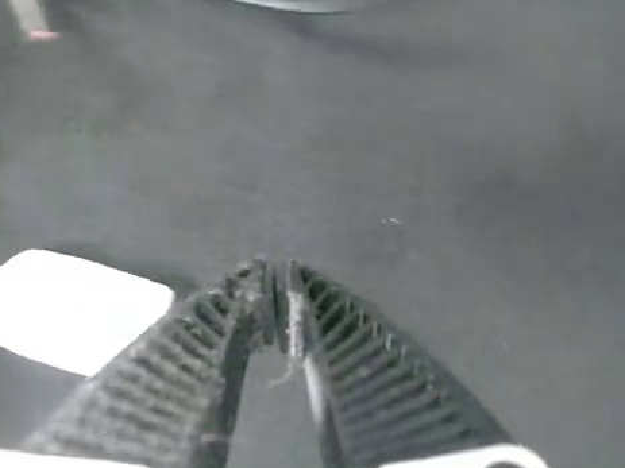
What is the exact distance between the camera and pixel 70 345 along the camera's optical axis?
0.198m

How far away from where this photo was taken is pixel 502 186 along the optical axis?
19.2 centimetres

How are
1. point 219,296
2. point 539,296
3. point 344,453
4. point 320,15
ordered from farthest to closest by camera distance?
point 539,296, point 320,15, point 219,296, point 344,453

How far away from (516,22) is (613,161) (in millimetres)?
53

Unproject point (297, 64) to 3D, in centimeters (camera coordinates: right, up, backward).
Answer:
(-0.5, 5.2, -18.3)

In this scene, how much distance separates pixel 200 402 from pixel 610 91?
0.157 meters

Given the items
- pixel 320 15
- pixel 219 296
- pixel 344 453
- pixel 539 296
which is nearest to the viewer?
pixel 344 453

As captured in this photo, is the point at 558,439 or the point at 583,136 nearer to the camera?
the point at 583,136

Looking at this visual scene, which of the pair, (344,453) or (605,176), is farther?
(605,176)

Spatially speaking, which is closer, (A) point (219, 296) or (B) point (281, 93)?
(A) point (219, 296)

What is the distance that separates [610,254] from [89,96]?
171mm

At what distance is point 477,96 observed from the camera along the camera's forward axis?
0.606ft

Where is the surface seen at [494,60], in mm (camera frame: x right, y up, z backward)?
(55, 52, -182)

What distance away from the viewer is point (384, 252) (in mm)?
199

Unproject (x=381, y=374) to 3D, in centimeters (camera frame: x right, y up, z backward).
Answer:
(1.1, -2.2, -9.7)

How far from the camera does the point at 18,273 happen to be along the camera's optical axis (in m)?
0.199

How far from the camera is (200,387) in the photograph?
3.66 inches

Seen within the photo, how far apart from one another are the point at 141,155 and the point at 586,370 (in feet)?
0.531

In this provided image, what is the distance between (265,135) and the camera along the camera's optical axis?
18.9 cm

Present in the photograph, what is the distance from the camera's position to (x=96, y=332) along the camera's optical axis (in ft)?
0.654

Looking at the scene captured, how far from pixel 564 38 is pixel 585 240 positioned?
0.064 meters

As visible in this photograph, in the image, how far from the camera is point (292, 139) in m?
0.189
